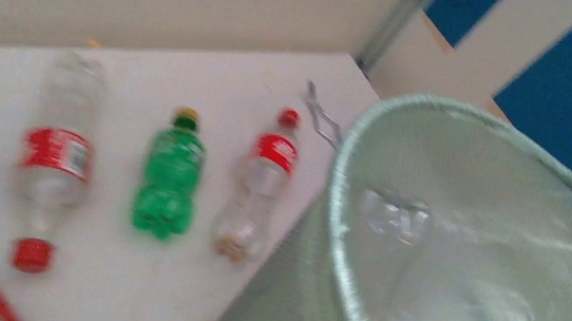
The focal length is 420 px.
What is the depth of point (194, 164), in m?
0.434
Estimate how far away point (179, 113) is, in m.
0.480
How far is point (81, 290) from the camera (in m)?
0.375
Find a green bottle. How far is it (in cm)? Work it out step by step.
Position in the image: (169, 177)
Opposite edges: (144, 166), (200, 180)
Span in the image = √((200 − 144)² + (180 − 166)²) = 58 px
Real span ≈ 5.7 cm
Distance = focal length × real span / span in the image = 420 × 5.7 / 58 = 41.3 cm
